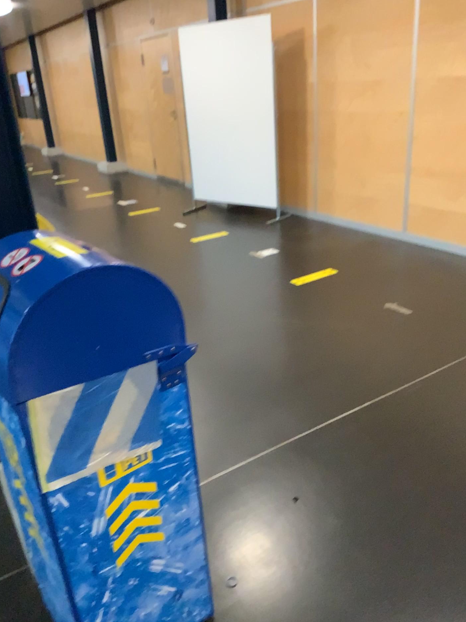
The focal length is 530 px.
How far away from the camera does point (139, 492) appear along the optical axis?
123 centimetres

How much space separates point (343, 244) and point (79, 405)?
3.73m

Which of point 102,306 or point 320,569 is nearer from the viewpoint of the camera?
point 102,306

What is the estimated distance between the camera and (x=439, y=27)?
12.7 ft

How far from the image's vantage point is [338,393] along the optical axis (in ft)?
8.34

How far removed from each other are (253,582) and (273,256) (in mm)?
3050

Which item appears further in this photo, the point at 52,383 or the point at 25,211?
the point at 25,211

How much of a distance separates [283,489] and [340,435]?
0.42 meters

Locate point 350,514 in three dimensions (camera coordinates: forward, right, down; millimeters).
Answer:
(1839, 405, 702)

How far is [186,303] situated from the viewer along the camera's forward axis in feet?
12.1

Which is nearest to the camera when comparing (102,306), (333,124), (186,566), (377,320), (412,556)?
(102,306)

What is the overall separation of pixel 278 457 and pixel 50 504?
1.20m

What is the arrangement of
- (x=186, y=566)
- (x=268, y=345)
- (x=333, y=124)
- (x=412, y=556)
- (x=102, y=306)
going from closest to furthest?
(x=102, y=306) < (x=186, y=566) < (x=412, y=556) < (x=268, y=345) < (x=333, y=124)

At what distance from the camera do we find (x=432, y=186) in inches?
168

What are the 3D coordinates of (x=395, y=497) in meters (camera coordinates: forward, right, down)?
(1.90, 0.58, 0.66)

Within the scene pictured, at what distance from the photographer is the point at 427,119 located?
4.15m

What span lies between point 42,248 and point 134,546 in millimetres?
717

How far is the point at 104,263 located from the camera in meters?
1.06

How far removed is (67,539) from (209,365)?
1699mm

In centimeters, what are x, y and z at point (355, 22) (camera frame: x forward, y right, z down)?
(450, 105, -246)

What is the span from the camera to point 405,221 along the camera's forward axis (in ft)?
15.2

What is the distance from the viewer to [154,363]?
3.73 ft

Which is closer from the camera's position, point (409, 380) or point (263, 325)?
point (409, 380)
